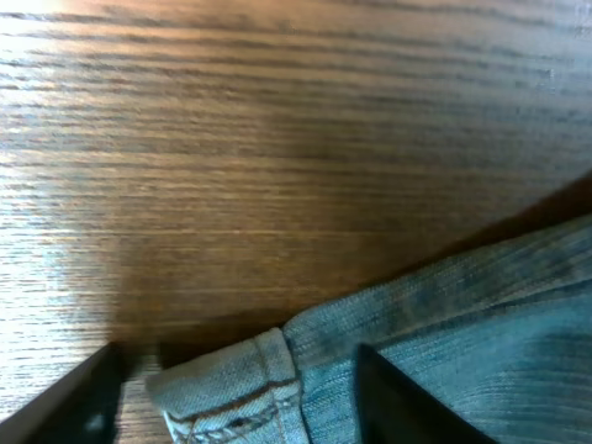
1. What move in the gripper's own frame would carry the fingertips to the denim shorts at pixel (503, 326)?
Right by 0.067 metres, then up by 0.005 metres, then forward by 0.007 metres
